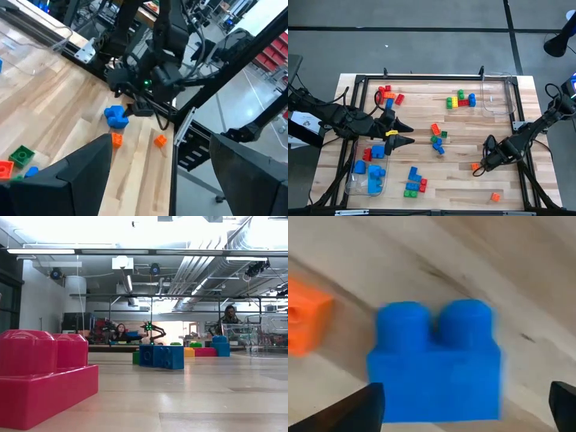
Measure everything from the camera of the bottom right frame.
the blue block at (435, 372) left-right relation to gripper: left
fingertip plane to the blue block at (435, 372) (m): 0.017
